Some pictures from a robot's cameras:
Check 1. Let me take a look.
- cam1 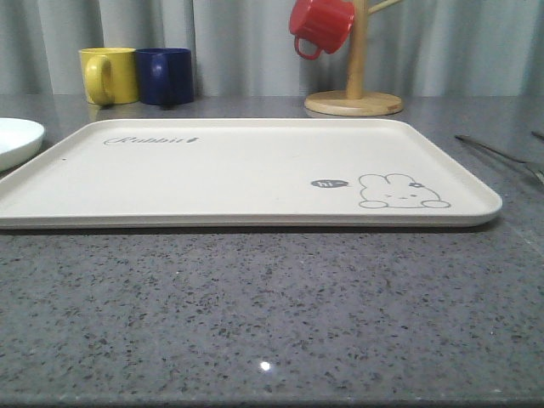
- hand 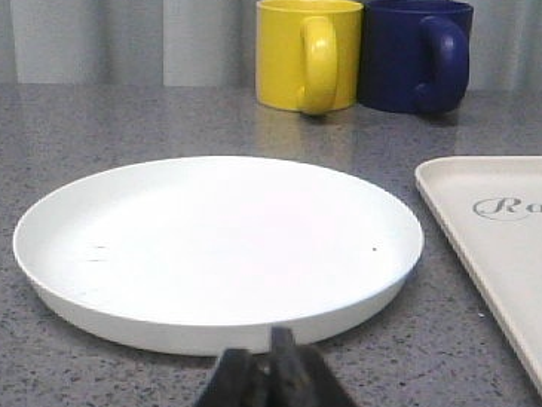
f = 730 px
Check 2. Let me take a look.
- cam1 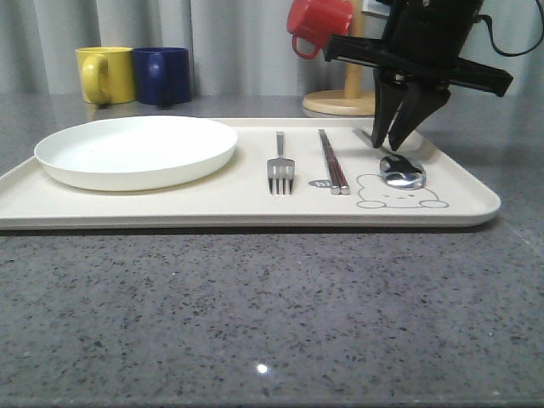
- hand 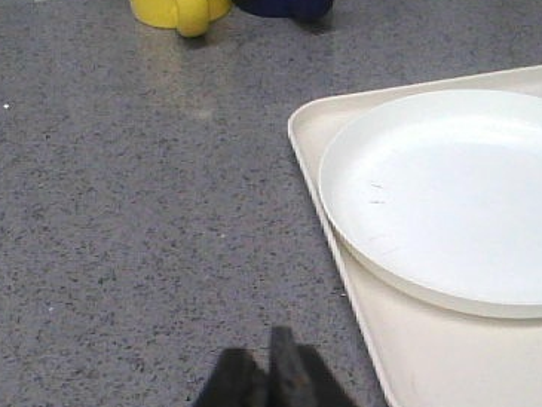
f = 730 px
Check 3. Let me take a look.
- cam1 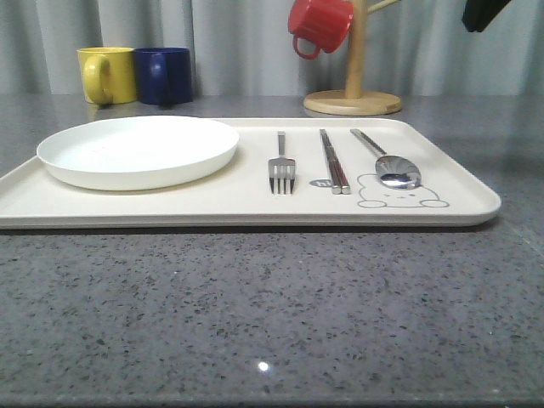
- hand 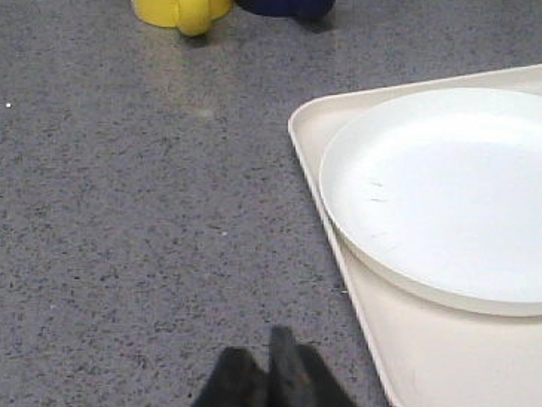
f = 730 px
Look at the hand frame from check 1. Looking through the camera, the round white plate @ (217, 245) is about 35.7 centimetres away.
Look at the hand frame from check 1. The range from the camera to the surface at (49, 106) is 60.3 centimetres.
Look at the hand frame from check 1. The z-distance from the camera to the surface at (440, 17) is 55.8 centimetres.
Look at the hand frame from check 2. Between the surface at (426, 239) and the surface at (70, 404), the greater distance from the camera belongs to the surface at (426, 239).
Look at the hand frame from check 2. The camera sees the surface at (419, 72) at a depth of 52.8 centimetres.
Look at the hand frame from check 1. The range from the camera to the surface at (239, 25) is 67.3 centimetres.
